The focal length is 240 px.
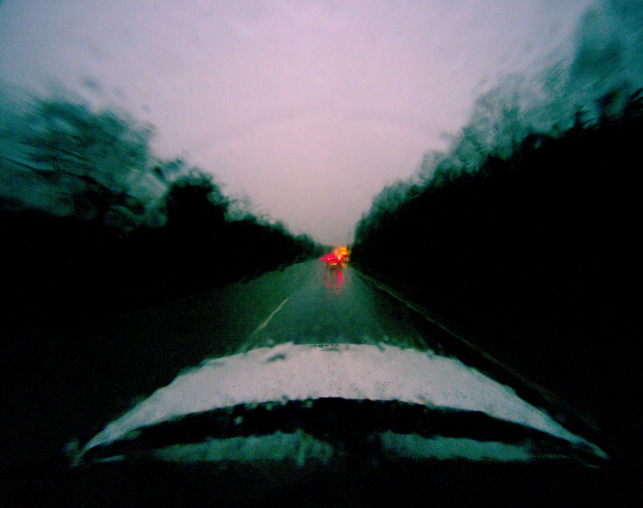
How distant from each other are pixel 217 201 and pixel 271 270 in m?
7.66

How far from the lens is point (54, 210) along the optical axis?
384 inches

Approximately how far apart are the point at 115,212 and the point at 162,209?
3208 mm

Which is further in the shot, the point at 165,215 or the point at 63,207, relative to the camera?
the point at 165,215

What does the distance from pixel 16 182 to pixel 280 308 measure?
9.95 m

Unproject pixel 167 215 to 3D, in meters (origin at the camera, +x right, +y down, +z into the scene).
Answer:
(-10.14, -2.35, 15.42)

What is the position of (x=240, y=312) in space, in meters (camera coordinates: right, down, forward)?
(-2.30, 1.60, 6.50)

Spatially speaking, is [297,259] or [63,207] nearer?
[63,207]

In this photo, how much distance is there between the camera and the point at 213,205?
20.5 metres

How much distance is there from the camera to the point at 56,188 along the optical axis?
1005 centimetres

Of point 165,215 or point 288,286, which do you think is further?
point 165,215

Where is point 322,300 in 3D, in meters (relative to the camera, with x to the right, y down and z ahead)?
(-0.11, 1.51, 7.70)

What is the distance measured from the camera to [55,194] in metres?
9.25

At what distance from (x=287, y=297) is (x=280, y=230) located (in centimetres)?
4864

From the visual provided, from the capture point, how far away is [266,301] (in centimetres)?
758

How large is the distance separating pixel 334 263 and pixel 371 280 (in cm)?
1174

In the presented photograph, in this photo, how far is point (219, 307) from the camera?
706 centimetres

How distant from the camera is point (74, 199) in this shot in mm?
9816

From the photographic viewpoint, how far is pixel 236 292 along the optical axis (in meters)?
10.0

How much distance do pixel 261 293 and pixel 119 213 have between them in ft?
28.9

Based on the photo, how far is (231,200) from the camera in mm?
26941

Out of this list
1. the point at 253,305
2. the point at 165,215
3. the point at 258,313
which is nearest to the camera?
the point at 258,313

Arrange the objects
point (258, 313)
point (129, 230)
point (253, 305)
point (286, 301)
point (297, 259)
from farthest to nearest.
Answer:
point (297, 259), point (129, 230), point (286, 301), point (253, 305), point (258, 313)
